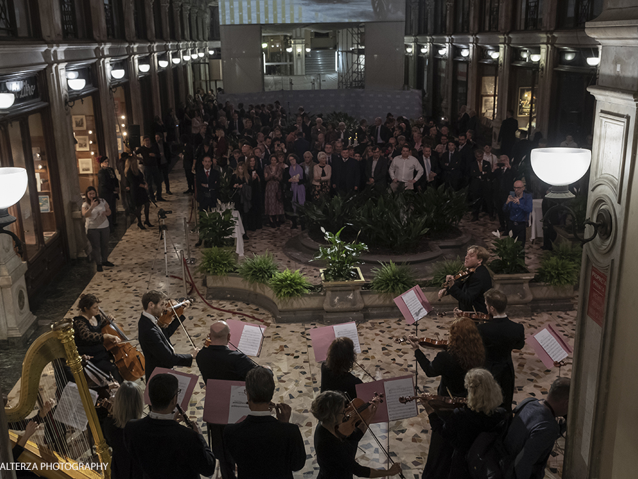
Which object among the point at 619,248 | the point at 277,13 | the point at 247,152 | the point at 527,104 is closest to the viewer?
the point at 619,248

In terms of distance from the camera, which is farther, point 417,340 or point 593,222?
point 417,340

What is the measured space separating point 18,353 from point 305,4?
19.5 metres

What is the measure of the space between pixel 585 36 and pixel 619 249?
12.8 metres

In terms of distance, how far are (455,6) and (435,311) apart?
20778mm

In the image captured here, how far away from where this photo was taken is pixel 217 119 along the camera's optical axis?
22360mm

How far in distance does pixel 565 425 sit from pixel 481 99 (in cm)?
2091

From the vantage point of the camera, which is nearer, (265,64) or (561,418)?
(561,418)

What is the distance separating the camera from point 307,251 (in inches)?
464

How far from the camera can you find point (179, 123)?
24133mm

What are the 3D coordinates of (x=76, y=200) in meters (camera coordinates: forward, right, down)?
(11.92, -4.52, -0.73)

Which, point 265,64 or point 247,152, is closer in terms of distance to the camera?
point 247,152

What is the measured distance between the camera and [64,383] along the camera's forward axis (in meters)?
5.84

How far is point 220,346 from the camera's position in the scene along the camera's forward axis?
545 cm

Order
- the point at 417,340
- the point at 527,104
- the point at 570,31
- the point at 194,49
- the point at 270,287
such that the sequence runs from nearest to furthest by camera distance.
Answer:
the point at 417,340
the point at 270,287
the point at 570,31
the point at 527,104
the point at 194,49

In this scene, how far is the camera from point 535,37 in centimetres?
1846

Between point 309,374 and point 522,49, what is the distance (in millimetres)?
15668

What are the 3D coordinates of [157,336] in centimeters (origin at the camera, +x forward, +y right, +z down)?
(594, -150, 89)

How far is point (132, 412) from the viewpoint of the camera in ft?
14.6

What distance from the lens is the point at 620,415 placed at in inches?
174

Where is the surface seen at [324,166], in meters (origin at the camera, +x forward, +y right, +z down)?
(12.73, 0.11, -1.43)

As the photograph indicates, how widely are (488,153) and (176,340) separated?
7392 millimetres

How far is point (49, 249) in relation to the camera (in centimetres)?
1097
